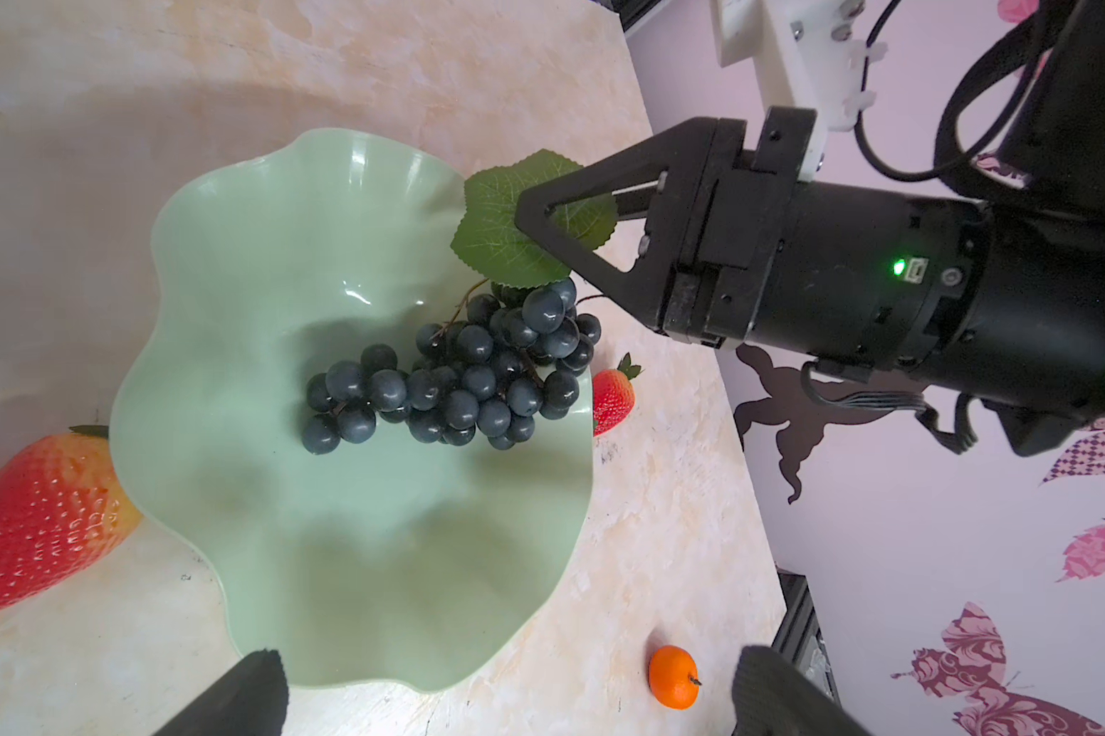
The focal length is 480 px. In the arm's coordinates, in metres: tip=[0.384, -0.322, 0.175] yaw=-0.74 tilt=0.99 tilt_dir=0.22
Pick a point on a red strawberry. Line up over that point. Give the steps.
Red strawberry: at (50, 514)
Spot straight below the gripper: (299, 626)
Gap right in the picture ≈ -0.073 m
Gap up in the picture ≈ 0.034 m
Picture right, in the arm's axes = (cos(yaw), sin(yaw)) = (cos(-0.74), sin(-0.74)) = (0.738, -0.674)
Picture up, in the arm's axes = (-sin(yaw), cos(yaw)) = (0.674, 0.738)
Move = gap right × picture right + gap up × picture up = -0.073 × (0.738, -0.674) + 0.034 × (0.674, 0.738) = (-0.031, 0.074) m
Goal = tip + move = (0.384, -0.322) + (-0.031, 0.074) = (0.353, -0.248) m
Length of the move = √((-0.031)² + 0.074²) = 0.080 m
Lined up before moving (within 0.02 m)? 0.080 ≥ 0.02, so no
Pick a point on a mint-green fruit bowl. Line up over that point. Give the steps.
Mint-green fruit bowl: at (386, 553)
Spot straight below the gripper: (299, 626)
Gap right in the picture ≈ 0.058 m
Gap up in the picture ≈ 0.024 m
Picture right, in the arm's axes = (cos(yaw), sin(yaw)) = (cos(-0.74), sin(-0.74)) = (0.738, -0.674)
Picture up, in the arm's axes = (-sin(yaw), cos(yaw)) = (0.674, 0.738)
Move = gap right × picture right + gap up × picture up = 0.058 × (0.738, -0.674) + 0.024 × (0.674, 0.738) = (0.059, -0.021) m
Goal = tip + move = (0.384, -0.322) + (0.059, -0.021) = (0.443, -0.343) m
Length of the move = √(0.059² + (-0.021)²) = 0.063 m
Lined up before moving (within 0.02 m)? 0.063 ≥ 0.02, so no
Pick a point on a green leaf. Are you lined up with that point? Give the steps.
Green leaf: at (491, 244)
Spot straight below the gripper: (299, 626)
Gap right in the picture ≈ 0.051 m
Gap up in the picture ≈ 0.148 m
Picture right, in the arm's axes = (cos(yaw), sin(yaw)) = (cos(-0.74), sin(-0.74)) = (0.738, -0.674)
Picture up, in the arm's axes = (-sin(yaw), cos(yaw)) = (0.674, 0.738)
Move = gap right × picture right + gap up × picture up = 0.051 × (0.738, -0.674) + 0.148 × (0.674, 0.738) = (0.137, 0.075) m
Goal = tip + move = (0.384, -0.322) + (0.137, 0.075) = (0.521, -0.247) m
Length of the move = √(0.137² + 0.075²) = 0.156 m
Lined up (within 0.02 m)? 0.156 ≥ 0.02, so no
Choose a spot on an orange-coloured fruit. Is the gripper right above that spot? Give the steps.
Orange-coloured fruit: at (676, 683)
Spot straight below the gripper: (299, 626)
Gap right in the picture ≈ 0.306 m
Gap up in the picture ≈ -0.067 m
Picture right, in the arm's axes = (cos(yaw), sin(yaw)) = (cos(-0.74), sin(-0.74)) = (0.738, -0.674)
Picture up, in the arm's axes = (-sin(yaw), cos(yaw)) = (0.674, 0.738)
Move = gap right × picture right + gap up × picture up = 0.306 × (0.738, -0.674) + (-0.067) × (0.674, 0.738) = (0.181, -0.256) m
Goal = tip + move = (0.384, -0.322) + (0.181, -0.256) = (0.565, -0.578) m
Length of the move = √(0.181² + (-0.256)²) = 0.314 m
Lined up (within 0.02 m)? 0.314 ≥ 0.02, so no
